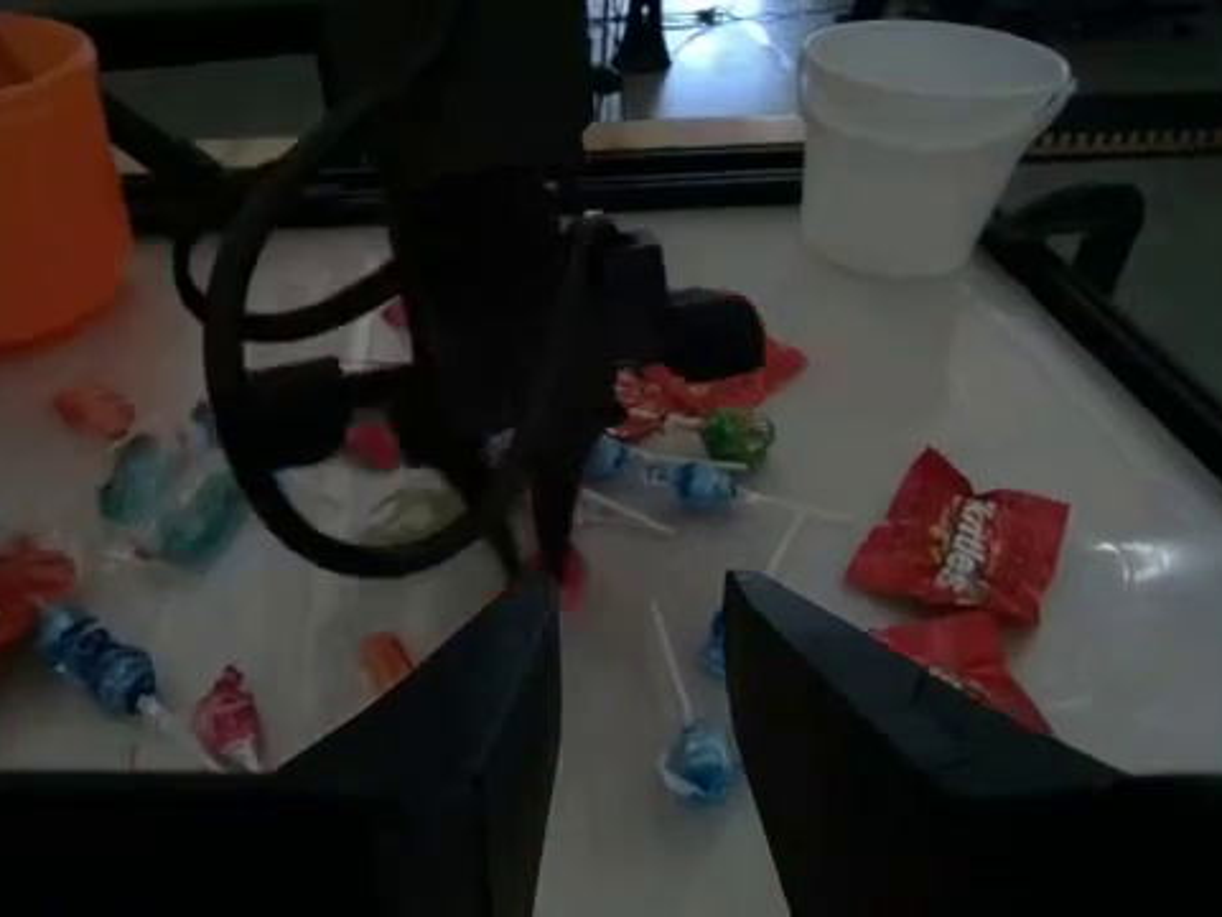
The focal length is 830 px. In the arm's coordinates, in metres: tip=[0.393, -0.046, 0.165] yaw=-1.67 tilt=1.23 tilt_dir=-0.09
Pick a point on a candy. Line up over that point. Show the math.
Candy: at (225, 724)
Going straight down, the gripper lands: below the picture
Gap right in the picture ≈ -0.129 m
Gap up in the picture ≈ 0.080 m
Picture right, in the arm's axes = (cos(yaw), sin(yaw)) = (cos(-1.67), sin(-1.67)) = (-0.099, -0.995)
Picture up, in the arm's axes = (-sin(yaw), cos(yaw)) = (0.995, -0.099)
Move = gap right × picture right + gap up × picture up = -0.129 × (-0.099, -0.995) + 0.080 × (0.995, -0.099) = (0.092, 0.120) m
Target = tip + move = (0.393, -0.046) + (0.092, 0.120) = (0.485, 0.074) m
Distance to move = √(0.092² + 0.120²) = 0.151 m
Lined up before the move (within 0.02 m)? 0.151 ≥ 0.02, so no
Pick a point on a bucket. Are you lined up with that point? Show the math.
Bucket: at (933, 98)
Going straight down, the gripper lands: below the picture
Gap right in the picture ≈ 0.180 m
Gap up in the picture ≈ 0.387 m
Picture right, in the arm's axes = (cos(yaw), sin(yaw)) = (cos(-1.67), sin(-1.67)) = (-0.099, -0.995)
Picture up, in the arm's axes = (-sin(yaw), cos(yaw)) = (0.995, -0.099)
Move = gap right × picture right + gap up × picture up = 0.180 × (-0.099, -0.995) + 0.387 × (0.995, -0.099) = (0.367, -0.217) m
Target = tip + move = (0.393, -0.046) + (0.367, -0.217) = (0.760, -0.263) m
Distance to move = √(0.367² + (-0.217)²) = 0.426 m
Lined up (within 0.02 m)? 0.426 ≥ 0.02, so no
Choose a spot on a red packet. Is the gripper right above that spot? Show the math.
Red packet: at (961, 551)
Going straight down, the gripper lands: below the picture
Gap right in the picture ≈ 0.141 m
Gap up in the picture ≈ 0.159 m
Picture right, in the arm's axes = (cos(yaw), sin(yaw)) = (cos(-1.67), sin(-1.67)) = (-0.099, -0.995)
Picture up, in the arm's axes = (-sin(yaw), cos(yaw)) = (0.995, -0.099)
Move = gap right × picture right + gap up × picture up = 0.141 × (-0.099, -0.995) + 0.159 × (0.995, -0.099) = (0.144, -0.156) m
Target = tip + move = (0.393, -0.046) + (0.144, -0.156) = (0.537, -0.202) m
Distance to move = √(0.144² + (-0.156)²) = 0.212 m
Lined up (within 0.02 m)? 0.212 ≥ 0.02, so no
